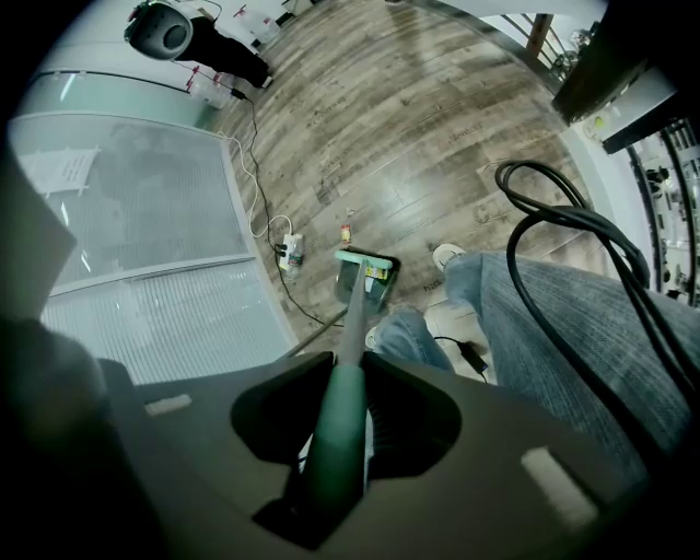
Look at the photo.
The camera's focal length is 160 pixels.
Does the spot at pixel (278, 196) fall at a range of less than 2 meters from the camera?
=> yes
Tell me the distance from the camera to the spot at pixel (260, 287). Give it in meters.
=> 1.059
What is the Euclidean distance between the spot at pixel (278, 196) and the spot at pixel (374, 128) in meters?
=> 0.673
When you look at this picture and think about how far things are from the camera, which would you say is nearer, the spot at pixel (230, 151) or the spot at pixel (413, 206)?
=> spot at pixel (413, 206)
Of the spot at pixel (281, 339) and the spot at pixel (417, 199), which lies nearer to the camera?
=> spot at pixel (417, 199)
Less than 0.4 meters between the lens and the spot at pixel (374, 128)?
=> no
